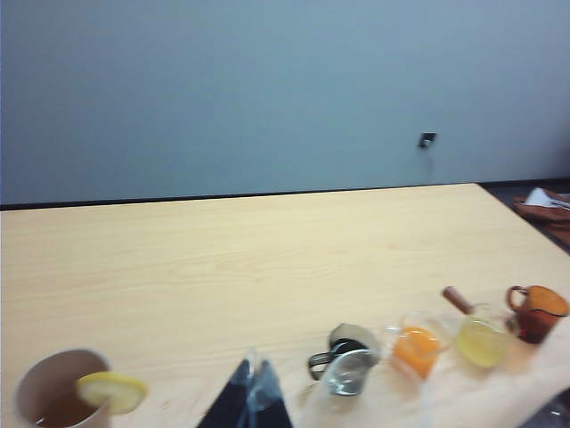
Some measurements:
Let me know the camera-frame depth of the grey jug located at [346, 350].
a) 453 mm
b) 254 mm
a
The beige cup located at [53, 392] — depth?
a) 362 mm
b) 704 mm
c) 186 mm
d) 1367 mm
a
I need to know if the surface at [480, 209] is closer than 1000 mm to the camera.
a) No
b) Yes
b
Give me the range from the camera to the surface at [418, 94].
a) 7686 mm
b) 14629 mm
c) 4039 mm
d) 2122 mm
d
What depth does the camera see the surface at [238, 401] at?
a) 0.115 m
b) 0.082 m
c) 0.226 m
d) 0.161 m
b
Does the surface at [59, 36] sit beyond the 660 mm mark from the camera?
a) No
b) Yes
b
